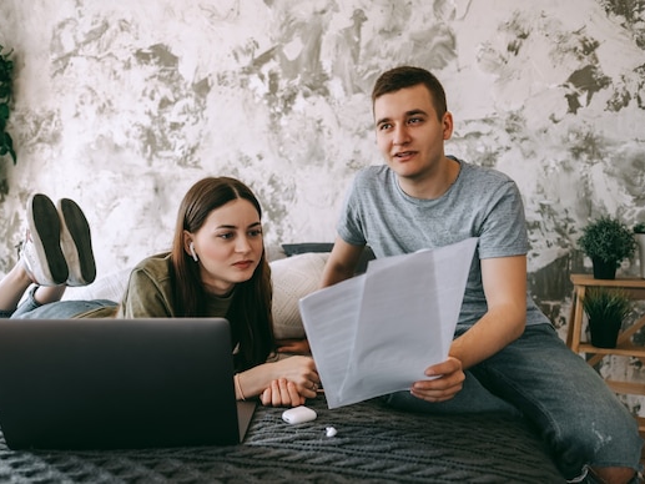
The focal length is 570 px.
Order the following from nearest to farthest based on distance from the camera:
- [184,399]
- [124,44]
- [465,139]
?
[184,399] → [465,139] → [124,44]

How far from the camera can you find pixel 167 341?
74cm

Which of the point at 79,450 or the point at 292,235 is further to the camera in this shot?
the point at 292,235

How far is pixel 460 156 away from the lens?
2.19 metres

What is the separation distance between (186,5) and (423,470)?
2.33 metres

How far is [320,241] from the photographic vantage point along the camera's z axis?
7.88ft

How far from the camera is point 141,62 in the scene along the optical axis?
2608 millimetres

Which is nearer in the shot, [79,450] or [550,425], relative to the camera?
[79,450]

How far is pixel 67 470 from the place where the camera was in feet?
2.54

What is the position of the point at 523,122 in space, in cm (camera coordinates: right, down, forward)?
(75, -45, 211)

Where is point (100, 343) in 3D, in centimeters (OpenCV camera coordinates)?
(-29, 13, 75)

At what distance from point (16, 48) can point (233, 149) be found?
130 centimetres

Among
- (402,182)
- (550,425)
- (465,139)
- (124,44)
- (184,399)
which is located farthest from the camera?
(124,44)

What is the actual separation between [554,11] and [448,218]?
45.3 inches

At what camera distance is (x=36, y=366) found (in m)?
0.77

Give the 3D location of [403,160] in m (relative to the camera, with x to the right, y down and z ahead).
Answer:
(0.20, -0.20, 1.39)

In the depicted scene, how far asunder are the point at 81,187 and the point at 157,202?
43cm

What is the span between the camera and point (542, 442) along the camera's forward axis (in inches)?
43.7

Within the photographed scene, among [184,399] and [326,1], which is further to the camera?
[326,1]

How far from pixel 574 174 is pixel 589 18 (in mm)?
560

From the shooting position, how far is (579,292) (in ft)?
6.04

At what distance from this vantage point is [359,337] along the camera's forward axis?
2.55 feet

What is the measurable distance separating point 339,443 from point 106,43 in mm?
2404
